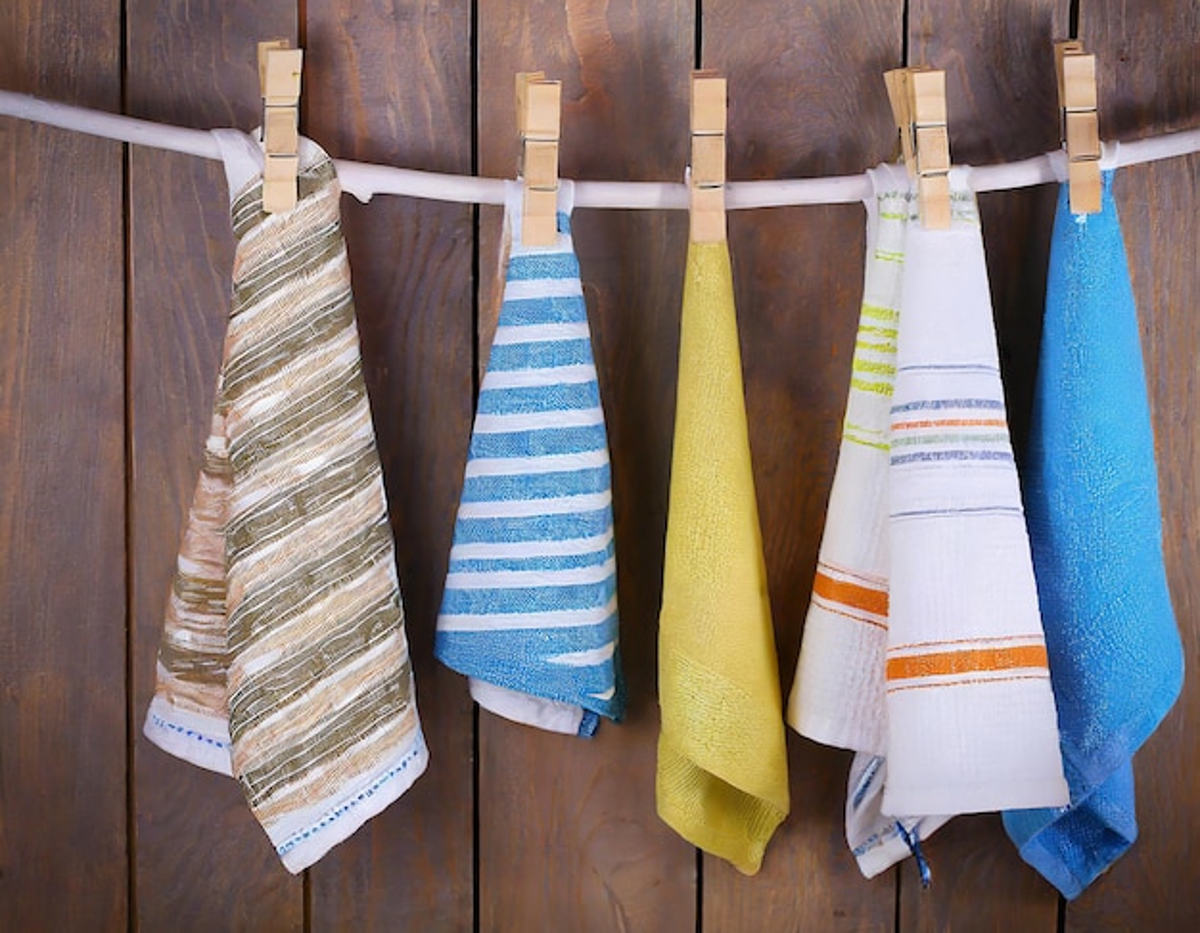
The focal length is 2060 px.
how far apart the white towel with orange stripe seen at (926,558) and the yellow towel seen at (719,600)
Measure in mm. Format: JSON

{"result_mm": 92}

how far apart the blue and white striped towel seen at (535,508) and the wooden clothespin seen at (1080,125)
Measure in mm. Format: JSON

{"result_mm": 286}

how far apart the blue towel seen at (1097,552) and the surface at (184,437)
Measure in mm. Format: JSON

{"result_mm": 422}

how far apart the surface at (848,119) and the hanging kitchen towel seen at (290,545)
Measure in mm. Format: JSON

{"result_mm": 329}

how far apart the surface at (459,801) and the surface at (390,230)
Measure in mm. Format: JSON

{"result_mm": 276}

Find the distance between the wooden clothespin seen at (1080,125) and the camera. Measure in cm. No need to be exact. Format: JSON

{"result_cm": 88}

